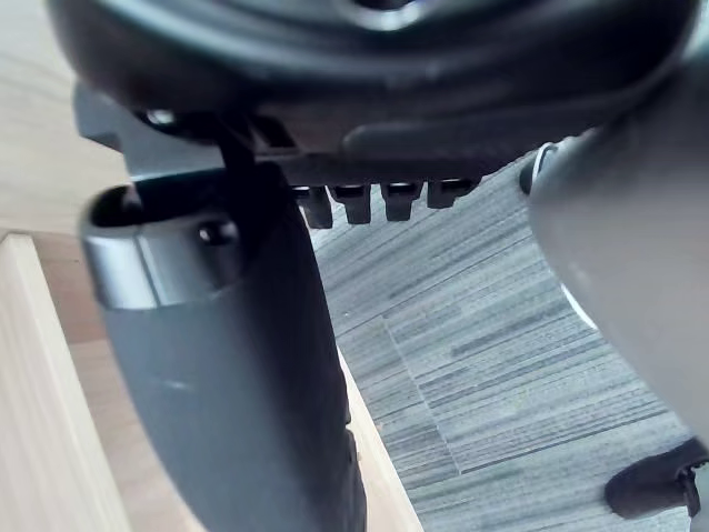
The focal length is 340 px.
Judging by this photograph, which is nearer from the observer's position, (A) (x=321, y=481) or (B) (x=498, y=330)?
(A) (x=321, y=481)

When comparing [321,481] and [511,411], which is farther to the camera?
[511,411]

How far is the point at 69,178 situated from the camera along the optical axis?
0.953 ft

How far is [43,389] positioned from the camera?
0.290 metres

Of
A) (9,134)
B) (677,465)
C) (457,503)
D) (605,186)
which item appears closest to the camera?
(605,186)

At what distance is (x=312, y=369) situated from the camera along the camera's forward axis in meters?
0.063

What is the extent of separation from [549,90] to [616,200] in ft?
0.096

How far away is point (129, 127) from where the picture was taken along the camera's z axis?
49 mm

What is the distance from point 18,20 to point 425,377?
2.096 ft

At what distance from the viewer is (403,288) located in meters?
0.628

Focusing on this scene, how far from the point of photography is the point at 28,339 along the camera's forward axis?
0.973 feet

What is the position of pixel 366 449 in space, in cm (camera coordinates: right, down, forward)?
(2.1, 33.9, 61.8)

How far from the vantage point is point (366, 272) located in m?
0.658

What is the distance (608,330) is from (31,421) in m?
0.425

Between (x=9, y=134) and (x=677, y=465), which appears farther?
(x=677, y=465)

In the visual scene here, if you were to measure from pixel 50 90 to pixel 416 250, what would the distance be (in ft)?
1.678

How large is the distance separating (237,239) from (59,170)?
331 mm

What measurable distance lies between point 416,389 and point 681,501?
1.336 feet

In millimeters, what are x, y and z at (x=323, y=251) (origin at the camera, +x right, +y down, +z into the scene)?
(-64, -30, 695)

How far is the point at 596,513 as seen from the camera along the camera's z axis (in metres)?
0.511

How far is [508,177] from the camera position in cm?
55.2

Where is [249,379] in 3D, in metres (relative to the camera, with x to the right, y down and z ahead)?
(-0.017, 0.018, 0.053)

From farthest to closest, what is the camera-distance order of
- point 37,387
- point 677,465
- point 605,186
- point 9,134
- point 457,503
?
point 457,503, point 677,465, point 37,387, point 9,134, point 605,186
